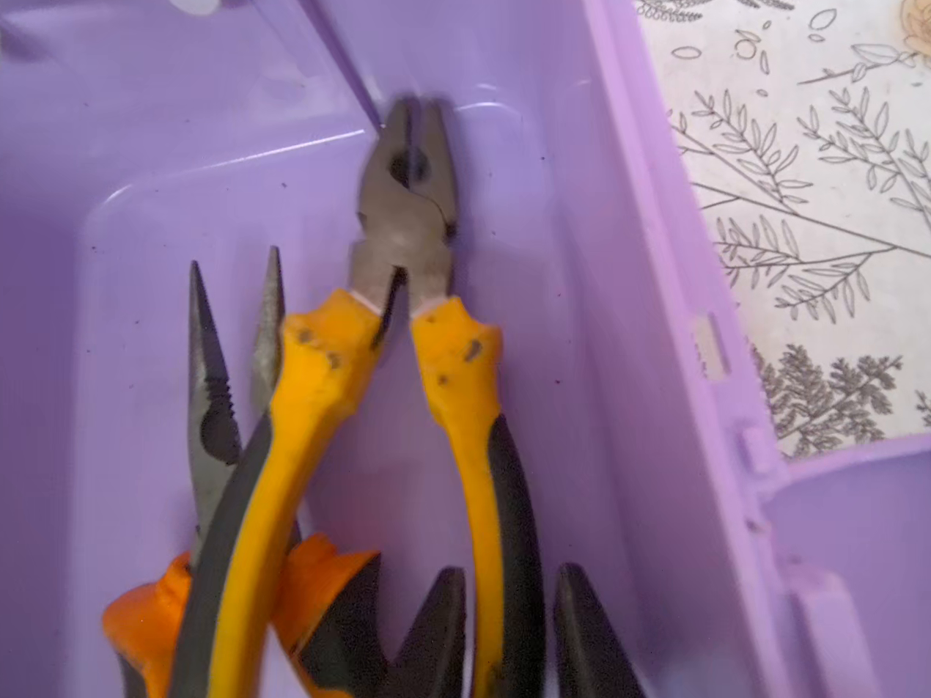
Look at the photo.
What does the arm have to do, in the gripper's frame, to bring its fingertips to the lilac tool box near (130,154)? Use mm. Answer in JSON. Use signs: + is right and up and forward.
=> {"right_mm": -105, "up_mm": 63, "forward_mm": 82}
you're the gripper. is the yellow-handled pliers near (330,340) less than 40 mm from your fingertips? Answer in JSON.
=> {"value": false}
